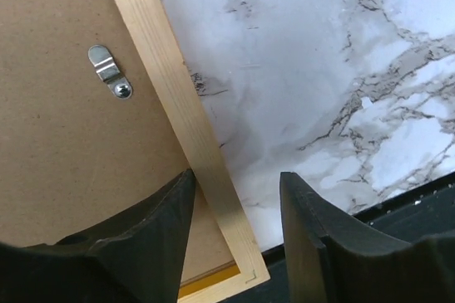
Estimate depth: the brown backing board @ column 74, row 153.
13.7 cm or so.

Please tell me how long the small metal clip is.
That's around 2.2 cm.

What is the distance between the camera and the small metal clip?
Depth: 12.3 cm.

